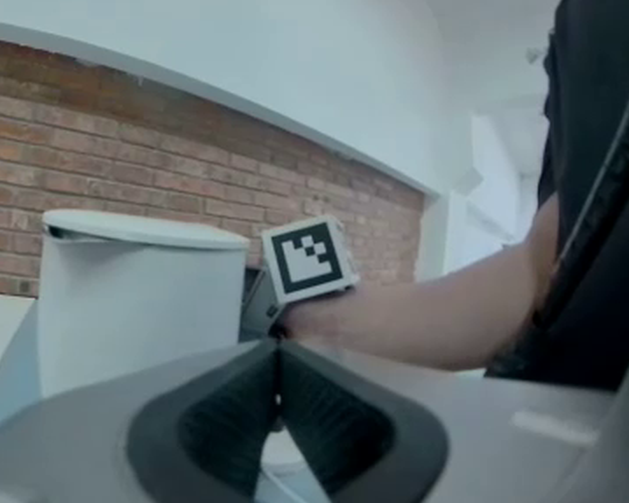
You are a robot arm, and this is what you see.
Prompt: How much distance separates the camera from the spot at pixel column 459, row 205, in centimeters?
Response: 192.7 cm.

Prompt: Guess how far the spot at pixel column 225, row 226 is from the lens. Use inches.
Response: It's about 32.6 in away.

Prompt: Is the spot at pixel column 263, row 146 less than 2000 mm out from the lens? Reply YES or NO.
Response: YES

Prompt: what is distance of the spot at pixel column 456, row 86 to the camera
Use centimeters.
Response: About 175.2 cm.

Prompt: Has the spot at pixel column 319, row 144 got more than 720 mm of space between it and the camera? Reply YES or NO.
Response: YES

